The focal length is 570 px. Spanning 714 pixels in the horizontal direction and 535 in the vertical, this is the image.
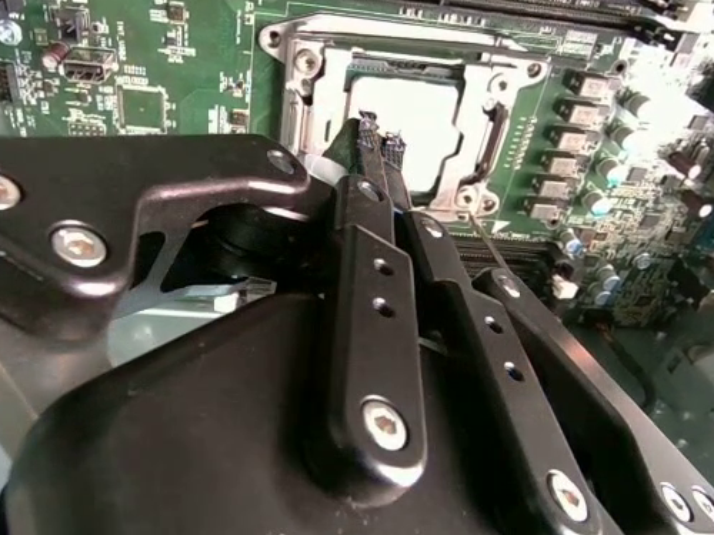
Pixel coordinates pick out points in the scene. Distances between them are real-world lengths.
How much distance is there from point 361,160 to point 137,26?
9.6cm

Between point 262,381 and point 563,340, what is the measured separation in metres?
0.07

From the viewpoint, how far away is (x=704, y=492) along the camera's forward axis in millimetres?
99

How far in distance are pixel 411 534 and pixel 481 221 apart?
7.49 inches

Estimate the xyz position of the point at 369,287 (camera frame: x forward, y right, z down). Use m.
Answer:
(0.094, 0.002, 0.003)

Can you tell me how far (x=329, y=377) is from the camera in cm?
7.5

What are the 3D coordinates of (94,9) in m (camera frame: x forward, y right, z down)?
(0.180, -0.085, -0.084)

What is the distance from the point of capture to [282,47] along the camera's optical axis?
193 millimetres

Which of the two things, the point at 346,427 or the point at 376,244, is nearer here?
the point at 346,427

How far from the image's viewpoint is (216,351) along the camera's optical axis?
0.254 ft

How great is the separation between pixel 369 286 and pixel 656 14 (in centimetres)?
16.5

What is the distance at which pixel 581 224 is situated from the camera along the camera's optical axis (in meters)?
0.25

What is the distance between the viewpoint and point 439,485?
0.253ft

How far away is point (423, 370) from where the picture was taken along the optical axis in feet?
0.32

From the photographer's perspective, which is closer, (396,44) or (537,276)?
(396,44)

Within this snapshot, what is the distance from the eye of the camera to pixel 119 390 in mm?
65

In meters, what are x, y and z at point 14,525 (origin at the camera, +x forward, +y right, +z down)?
(0.056, -0.036, 0.027)

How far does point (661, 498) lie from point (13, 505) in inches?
3.68

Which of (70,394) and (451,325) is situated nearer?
(70,394)

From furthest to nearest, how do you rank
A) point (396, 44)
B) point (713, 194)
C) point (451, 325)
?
point (713, 194)
point (396, 44)
point (451, 325)

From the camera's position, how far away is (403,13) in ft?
0.63

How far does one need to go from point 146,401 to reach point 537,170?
0.20 m

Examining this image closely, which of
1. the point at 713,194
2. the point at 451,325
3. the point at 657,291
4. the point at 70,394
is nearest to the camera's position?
the point at 70,394
